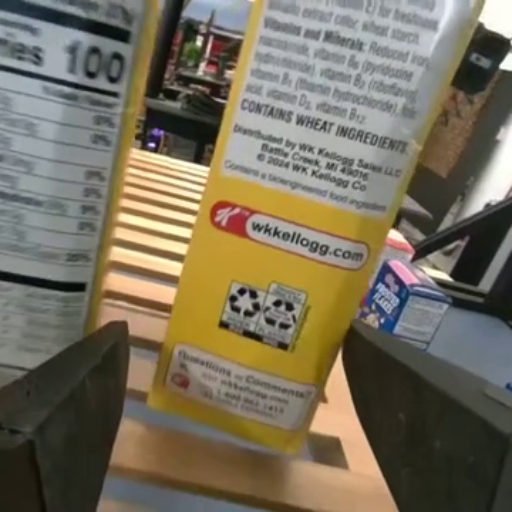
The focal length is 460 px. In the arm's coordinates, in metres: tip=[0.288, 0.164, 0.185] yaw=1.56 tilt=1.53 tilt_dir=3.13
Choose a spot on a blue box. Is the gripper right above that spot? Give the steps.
Blue box: pixel (406, 303)
Going straight down, the gripper lands at: (238, 340)
Offset right in the image ≈ 0.204 m
Offset up in the image ≈ 0.280 m
Image right, in the arm's axes = (cos(yaw), sin(yaw)) = (cos(1.56), sin(1.56)) = (0.011, 1.000)
Image up, in the arm's axes = (-sin(yaw), cos(yaw)) = (-1.000, 0.011)
Move = offset right × image right + offset up × image up = 0.204 × (0.011, 1.000) + 0.280 × (-1.000, 0.011) = (-0.278, 0.207) m
Target = tip + move = (0.288, 0.164) + (-0.278, 0.207) = (0.010, 0.371) m
Distance to move = √((-0.278)² + 0.207²) = 0.347 m
Lined up (within 0.02 m)? 0.347 ≥ 0.02, so no
